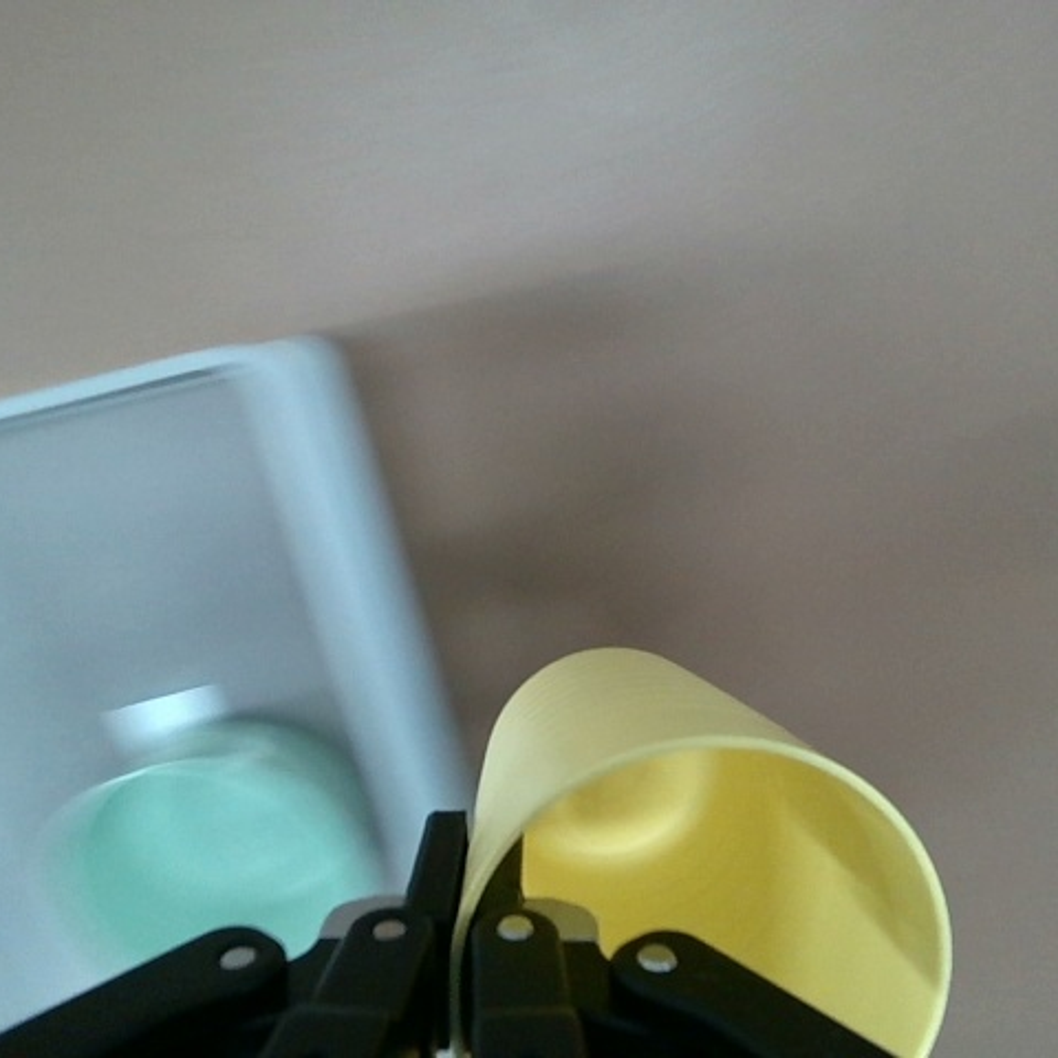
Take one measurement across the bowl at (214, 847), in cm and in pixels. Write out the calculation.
Physical span ≈ 14.8 cm
Edges: (47, 857), (369, 822)
Apparent span = sqrt((369 - 47)^2 + (857 - 822)^2) = 324 px
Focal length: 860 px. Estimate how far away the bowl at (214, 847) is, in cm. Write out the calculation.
Depth = focal length * physical span / apparent span = 860 * 14.8 / 324 = 39.3 cm
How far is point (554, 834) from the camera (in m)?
0.219
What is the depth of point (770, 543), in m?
0.337
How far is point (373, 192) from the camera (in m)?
0.288
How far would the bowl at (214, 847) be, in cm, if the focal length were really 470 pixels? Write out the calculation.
Depth = focal length * physical span / apparent span = 470 * 14.8 / 324 = 21.5 cm
